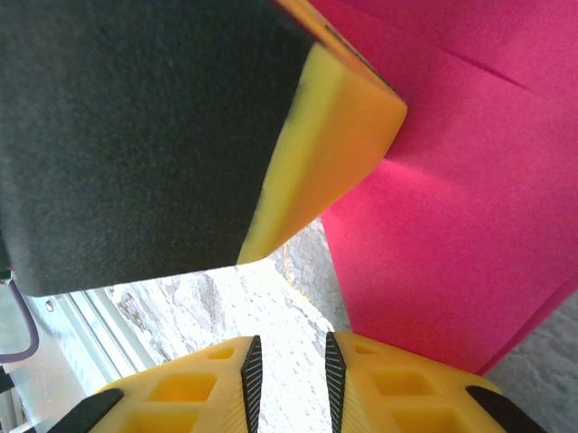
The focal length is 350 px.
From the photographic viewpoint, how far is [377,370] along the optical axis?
0.070 m

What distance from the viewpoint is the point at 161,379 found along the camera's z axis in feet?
0.224

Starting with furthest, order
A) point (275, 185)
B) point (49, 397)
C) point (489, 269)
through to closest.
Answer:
1. point (49, 397)
2. point (489, 269)
3. point (275, 185)

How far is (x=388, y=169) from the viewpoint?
0.254 ft

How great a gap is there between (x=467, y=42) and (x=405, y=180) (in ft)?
0.091

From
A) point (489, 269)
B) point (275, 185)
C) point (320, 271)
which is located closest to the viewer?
point (275, 185)

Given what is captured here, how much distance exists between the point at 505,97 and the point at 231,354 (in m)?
0.074

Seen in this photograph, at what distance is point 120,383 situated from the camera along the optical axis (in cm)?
6.6

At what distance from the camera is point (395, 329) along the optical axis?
0.086m

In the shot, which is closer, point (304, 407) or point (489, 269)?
point (489, 269)

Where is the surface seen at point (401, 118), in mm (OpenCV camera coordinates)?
(22, -19, 68)

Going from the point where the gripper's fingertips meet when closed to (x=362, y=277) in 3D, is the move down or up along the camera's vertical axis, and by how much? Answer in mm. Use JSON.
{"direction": "up", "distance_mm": 20}

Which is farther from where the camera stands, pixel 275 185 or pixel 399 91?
pixel 399 91

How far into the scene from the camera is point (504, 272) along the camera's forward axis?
2.63 inches

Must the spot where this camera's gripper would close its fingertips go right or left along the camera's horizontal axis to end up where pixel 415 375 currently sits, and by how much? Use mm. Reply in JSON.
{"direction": "right", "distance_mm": 24}

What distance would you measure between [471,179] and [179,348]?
14.9 centimetres

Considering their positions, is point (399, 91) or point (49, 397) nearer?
point (399, 91)

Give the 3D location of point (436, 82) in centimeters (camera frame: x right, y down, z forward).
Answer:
(2.8, -2.6, 6.7)

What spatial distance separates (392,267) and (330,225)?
0.019m

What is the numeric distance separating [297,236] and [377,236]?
2.5 centimetres

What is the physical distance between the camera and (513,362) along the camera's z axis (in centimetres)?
7.0

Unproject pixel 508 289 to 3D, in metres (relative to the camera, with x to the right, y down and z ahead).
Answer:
(0.042, 0.014, 0.067)

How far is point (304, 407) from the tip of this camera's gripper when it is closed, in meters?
0.036

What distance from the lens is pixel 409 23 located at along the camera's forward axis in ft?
0.220

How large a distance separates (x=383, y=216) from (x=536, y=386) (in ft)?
0.146

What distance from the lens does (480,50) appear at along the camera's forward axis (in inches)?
2.40

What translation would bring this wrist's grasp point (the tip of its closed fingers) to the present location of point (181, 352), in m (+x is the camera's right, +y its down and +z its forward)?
(-0.053, 0.029, 0.072)
